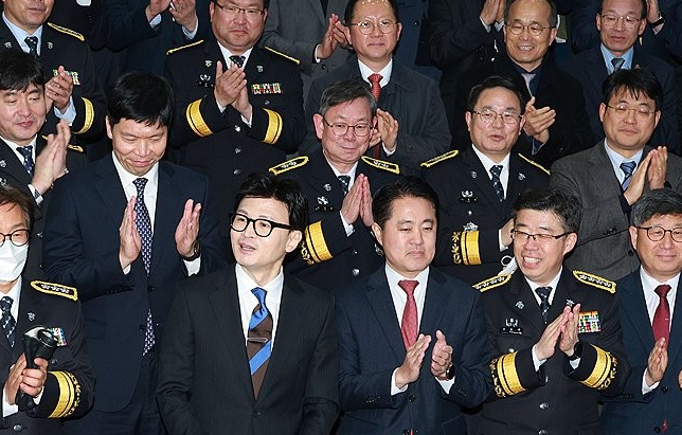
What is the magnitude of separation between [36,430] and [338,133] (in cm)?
178

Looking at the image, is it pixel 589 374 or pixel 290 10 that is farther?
pixel 290 10

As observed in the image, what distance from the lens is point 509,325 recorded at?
4.84 meters

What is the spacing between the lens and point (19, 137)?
502 cm

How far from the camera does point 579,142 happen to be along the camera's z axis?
628cm

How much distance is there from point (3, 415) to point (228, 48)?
2342 millimetres

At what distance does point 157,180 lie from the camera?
494 cm

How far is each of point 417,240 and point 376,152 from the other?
1158 mm

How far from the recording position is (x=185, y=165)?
18.9ft

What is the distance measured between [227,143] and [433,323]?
147cm

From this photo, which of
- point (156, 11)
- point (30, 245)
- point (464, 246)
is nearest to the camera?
point (30, 245)

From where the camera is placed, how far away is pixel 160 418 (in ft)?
15.7

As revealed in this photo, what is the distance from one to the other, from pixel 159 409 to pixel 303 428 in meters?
0.48

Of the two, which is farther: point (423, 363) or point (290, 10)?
point (290, 10)

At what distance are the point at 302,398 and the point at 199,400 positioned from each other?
13.4 inches

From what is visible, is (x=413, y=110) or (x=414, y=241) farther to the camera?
(x=413, y=110)

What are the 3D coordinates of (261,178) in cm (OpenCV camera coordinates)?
(-27, -13, 450)

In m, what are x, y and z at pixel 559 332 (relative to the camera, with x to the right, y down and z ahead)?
(0.73, 0.38, 4.56)

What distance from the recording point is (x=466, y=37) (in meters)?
6.56

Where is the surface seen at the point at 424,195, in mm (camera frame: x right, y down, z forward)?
(285, -76, 4697)

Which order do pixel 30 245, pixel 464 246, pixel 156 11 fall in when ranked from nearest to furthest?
pixel 30 245 → pixel 464 246 → pixel 156 11

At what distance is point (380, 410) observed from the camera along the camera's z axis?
4.68m

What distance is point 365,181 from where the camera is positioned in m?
5.03
